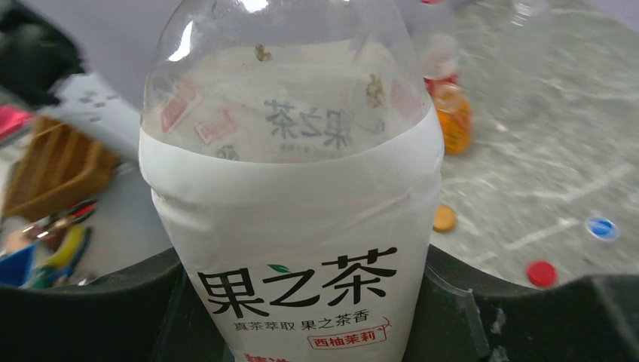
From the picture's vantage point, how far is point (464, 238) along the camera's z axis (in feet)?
1.534

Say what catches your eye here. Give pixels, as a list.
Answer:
- white-labelled clear plastic bottle (302, 226)

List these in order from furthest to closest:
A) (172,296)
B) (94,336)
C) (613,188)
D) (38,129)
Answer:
(38,129) → (613,188) → (172,296) → (94,336)

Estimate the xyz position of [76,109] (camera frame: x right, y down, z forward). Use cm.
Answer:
(-28.7, -8.0, 37.3)

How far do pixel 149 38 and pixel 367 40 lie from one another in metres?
0.692

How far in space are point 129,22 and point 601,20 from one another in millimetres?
848

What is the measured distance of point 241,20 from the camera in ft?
0.232

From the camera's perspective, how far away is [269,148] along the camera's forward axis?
0.212 feet

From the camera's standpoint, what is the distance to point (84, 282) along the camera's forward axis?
2.126 feet

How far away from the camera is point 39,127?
0.932m

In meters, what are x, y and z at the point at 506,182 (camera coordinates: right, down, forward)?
(0.271, 0.005, 0.488)

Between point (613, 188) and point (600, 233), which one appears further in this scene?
point (613, 188)

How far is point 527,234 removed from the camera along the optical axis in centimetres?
44.3

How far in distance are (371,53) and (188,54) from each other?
0.040 m

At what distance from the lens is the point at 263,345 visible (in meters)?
0.088

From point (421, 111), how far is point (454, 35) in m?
0.465

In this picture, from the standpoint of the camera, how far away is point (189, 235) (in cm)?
7.1

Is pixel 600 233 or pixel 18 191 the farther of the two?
pixel 18 191
